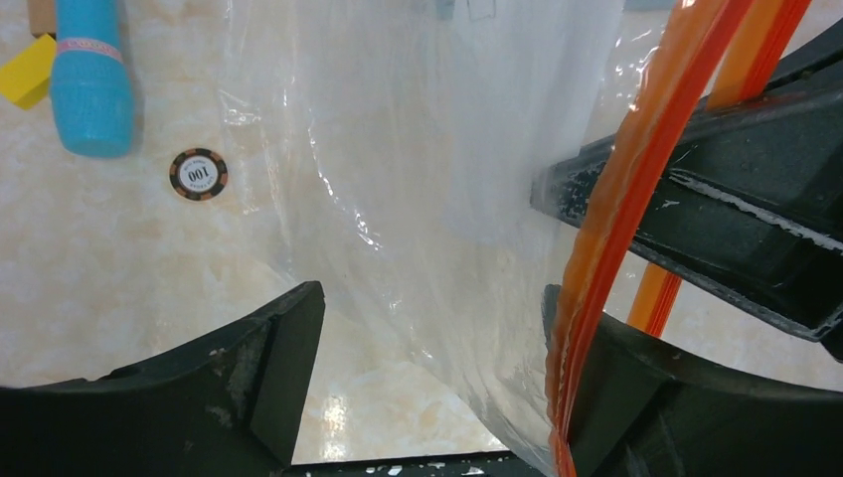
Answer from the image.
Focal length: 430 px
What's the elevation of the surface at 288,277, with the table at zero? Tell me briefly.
Measured up from the table, the surface at 288,277 is at 0.0 centimeters.

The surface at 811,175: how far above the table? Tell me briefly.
Measured up from the table, the surface at 811,175 is at 26.0 centimeters.

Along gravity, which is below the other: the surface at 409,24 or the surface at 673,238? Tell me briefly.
Of the surface at 409,24 and the surface at 673,238, the surface at 409,24 is lower.

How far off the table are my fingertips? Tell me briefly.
To bring its tips level with the table, the hand must descend 19.3 centimeters.

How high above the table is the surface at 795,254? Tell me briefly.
Measured up from the table, the surface at 795,254 is at 25.0 centimeters.

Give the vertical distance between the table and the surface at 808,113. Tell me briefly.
The surface at 808,113 is 26.6 centimeters above the table.

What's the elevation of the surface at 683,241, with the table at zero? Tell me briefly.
Measured up from the table, the surface at 683,241 is at 23.6 centimeters.

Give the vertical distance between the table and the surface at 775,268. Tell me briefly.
Relative to the table, the height of the surface at 775,268 is 24.6 centimeters.

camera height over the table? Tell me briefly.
The lens's height over the table is 34.0 centimeters.

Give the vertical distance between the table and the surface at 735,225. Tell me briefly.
Measured up from the table, the surface at 735,225 is at 24.6 centimeters.

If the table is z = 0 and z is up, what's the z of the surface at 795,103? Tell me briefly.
Relative to the table, the height of the surface at 795,103 is 26.5 centimeters.

